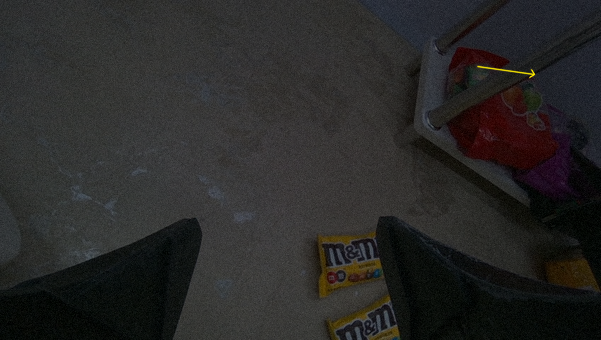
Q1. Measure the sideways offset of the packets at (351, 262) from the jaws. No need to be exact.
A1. Right: 0.06 m

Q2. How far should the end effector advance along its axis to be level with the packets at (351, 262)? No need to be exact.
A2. Around 0.07 m

